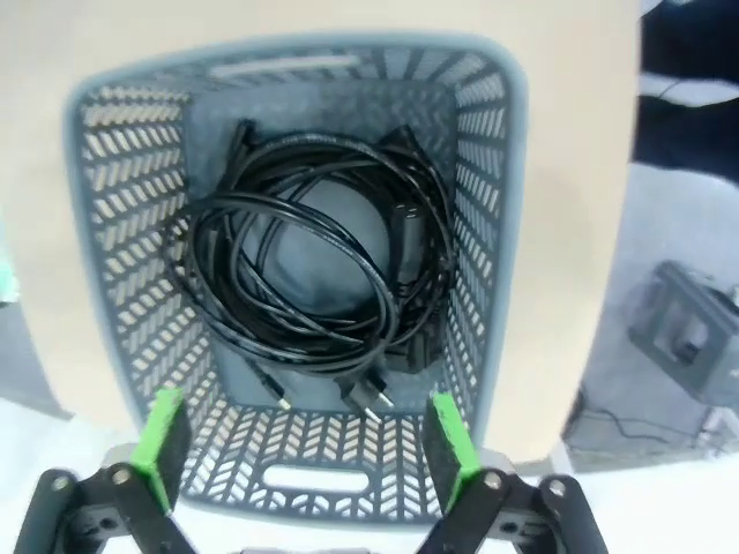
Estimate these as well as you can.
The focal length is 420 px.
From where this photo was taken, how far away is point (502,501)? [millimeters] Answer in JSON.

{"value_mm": 80}

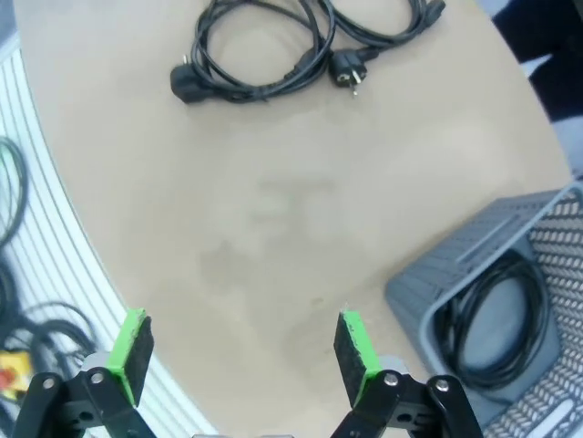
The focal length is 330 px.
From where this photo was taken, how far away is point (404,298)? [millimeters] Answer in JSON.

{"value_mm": 289}

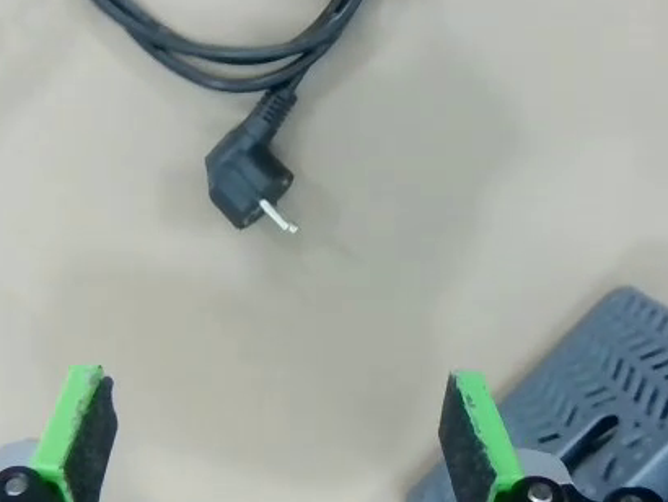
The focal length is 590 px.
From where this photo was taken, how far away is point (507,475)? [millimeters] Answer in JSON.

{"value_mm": 94}

